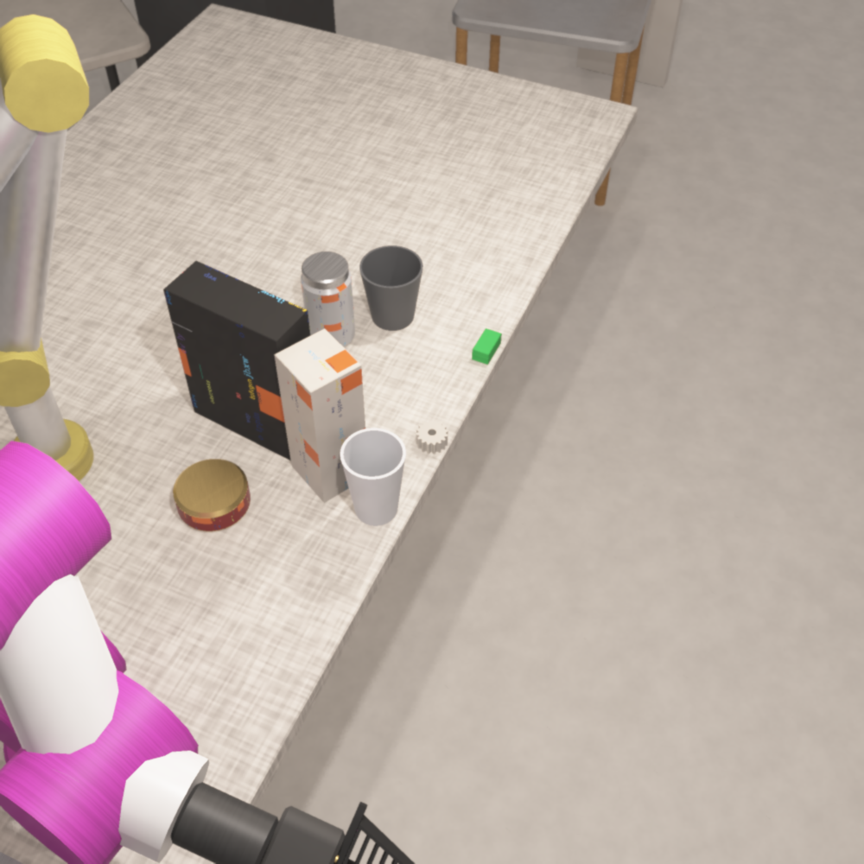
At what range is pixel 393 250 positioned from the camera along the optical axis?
4.634ft

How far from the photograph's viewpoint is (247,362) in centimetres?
119.0

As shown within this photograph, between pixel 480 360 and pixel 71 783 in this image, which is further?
pixel 480 360

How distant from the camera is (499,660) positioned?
1.93 meters

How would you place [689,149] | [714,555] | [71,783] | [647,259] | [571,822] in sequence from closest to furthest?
[71,783]
[571,822]
[714,555]
[647,259]
[689,149]

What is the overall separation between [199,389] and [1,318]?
26.9cm

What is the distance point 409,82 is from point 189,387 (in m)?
0.79

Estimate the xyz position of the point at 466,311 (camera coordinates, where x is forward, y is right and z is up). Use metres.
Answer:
(1.459, 0.046, 0.164)

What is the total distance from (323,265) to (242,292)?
0.18 m

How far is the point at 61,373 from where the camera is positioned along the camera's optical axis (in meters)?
1.38

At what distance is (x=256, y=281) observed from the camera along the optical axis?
149.6cm

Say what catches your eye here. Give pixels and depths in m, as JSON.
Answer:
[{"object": "cup", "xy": [374, 461], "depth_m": 1.223}, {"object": "can", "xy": [212, 494], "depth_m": 1.215}]

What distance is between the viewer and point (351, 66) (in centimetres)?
184.9

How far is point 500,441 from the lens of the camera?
2.26 metres

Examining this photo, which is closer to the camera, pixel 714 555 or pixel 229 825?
pixel 229 825

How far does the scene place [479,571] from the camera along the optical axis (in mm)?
2053

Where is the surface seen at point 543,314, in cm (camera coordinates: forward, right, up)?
(250.8, 26.0, 27.6)

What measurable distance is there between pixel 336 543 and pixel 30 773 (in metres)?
0.54
